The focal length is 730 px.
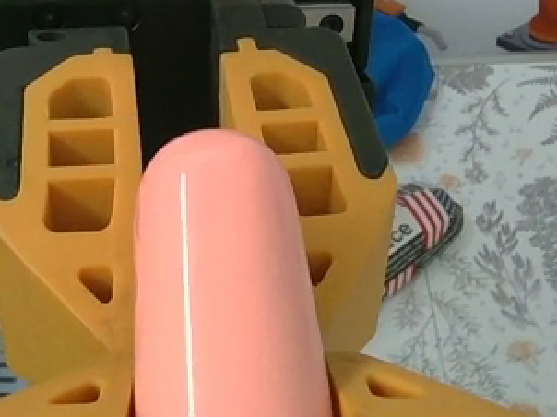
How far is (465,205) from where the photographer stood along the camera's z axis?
21.98 inches

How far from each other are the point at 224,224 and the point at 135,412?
0.074ft

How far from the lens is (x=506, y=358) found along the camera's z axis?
47.7 centimetres

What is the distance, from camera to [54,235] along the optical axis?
11.0 cm

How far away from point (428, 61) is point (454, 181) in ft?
0.388

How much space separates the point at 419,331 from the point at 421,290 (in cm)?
3.2

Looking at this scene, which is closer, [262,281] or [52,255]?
[262,281]

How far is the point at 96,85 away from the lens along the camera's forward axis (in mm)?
130

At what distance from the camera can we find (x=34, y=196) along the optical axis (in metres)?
0.113

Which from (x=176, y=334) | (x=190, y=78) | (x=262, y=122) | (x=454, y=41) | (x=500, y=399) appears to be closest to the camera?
(x=176, y=334)

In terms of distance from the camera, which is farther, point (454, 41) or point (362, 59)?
point (454, 41)

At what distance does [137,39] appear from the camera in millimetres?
155

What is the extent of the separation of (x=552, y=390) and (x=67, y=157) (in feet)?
1.342

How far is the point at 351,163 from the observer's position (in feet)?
0.414

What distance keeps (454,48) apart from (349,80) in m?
0.646

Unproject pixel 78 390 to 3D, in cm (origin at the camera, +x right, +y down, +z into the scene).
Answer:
(-2.3, 2.0, 8.3)

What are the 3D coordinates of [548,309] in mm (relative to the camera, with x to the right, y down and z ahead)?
(176, 64, 496)

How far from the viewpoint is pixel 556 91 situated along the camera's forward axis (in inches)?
24.77

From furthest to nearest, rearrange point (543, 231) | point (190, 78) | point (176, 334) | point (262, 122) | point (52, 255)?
point (543, 231) → point (190, 78) → point (262, 122) → point (52, 255) → point (176, 334)

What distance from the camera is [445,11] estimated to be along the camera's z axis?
711mm

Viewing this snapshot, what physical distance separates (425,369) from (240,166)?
1.352ft

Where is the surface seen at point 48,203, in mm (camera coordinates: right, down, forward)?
(-37, -1, 114)
